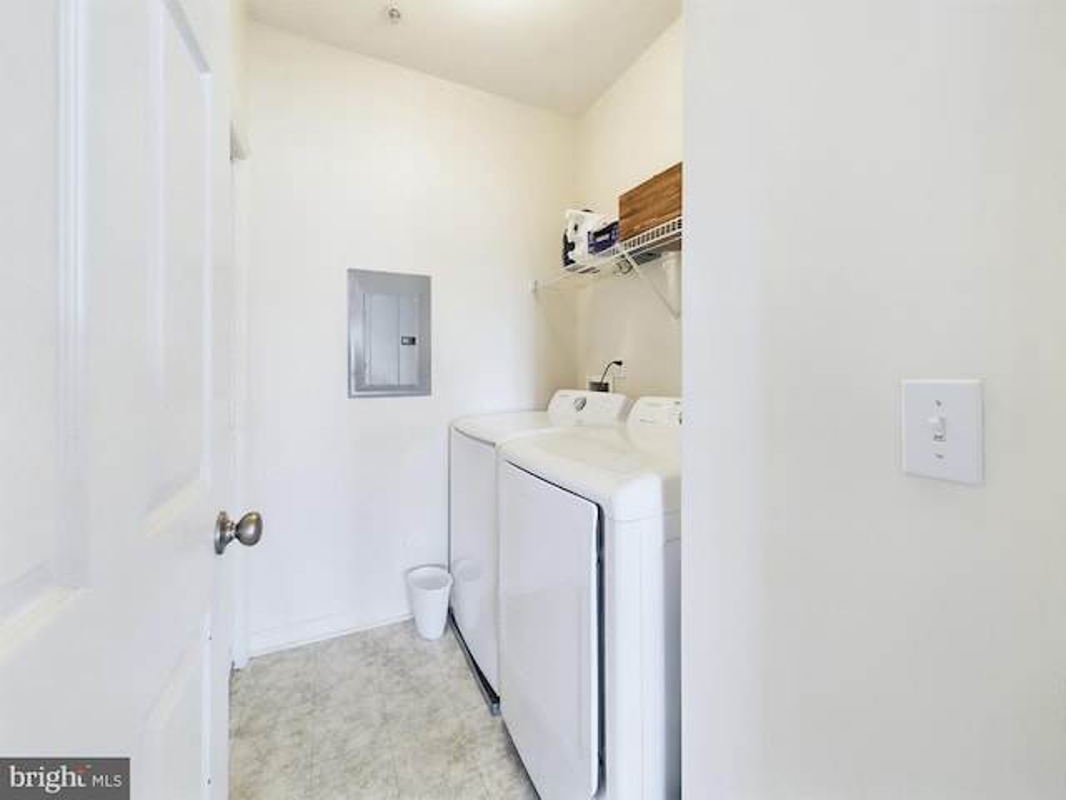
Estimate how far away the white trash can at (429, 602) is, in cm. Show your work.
Edge pixels: (429, 565), (429, 640)
True size ≈ 35.8 cm
Size in pixels = 640 - 565 = 75 px
Focal length ≈ 430 px
Distance = focal length · true size / size in pixels = 430 · 35.8 / 75 = 205.3 cm
